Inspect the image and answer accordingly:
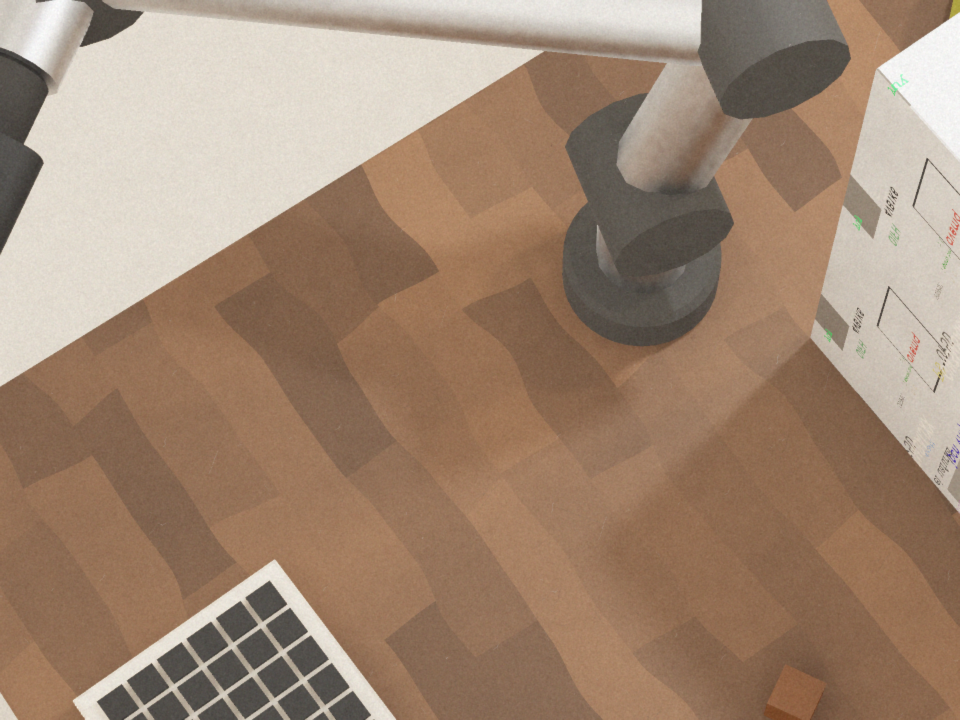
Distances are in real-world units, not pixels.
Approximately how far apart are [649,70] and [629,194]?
0.211m

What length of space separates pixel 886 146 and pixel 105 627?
49.7cm

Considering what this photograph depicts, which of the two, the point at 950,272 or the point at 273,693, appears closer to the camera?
the point at 950,272

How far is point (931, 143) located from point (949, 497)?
307 mm

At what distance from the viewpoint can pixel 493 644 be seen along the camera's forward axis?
4.883 ft

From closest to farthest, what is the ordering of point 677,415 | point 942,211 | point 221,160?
1. point 942,211
2. point 677,415
3. point 221,160

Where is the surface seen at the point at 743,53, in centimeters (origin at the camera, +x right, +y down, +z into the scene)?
(12.2, -14.2, 129.5)

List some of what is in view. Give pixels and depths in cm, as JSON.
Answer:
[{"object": "cube", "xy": [794, 696], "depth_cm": 145.1}]

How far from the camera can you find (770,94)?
4.355ft

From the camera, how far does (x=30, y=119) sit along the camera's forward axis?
55.14 inches

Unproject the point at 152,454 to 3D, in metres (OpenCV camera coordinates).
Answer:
(-0.180, 0.052, 1.533)

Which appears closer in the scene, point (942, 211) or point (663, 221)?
point (942, 211)

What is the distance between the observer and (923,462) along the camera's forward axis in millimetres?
1515

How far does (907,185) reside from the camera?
4.310ft

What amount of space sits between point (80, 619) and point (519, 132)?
376 mm

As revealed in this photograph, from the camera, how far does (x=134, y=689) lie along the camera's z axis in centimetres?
146.4

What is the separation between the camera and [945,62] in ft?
4.157

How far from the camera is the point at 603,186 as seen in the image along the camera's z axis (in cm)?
144.0
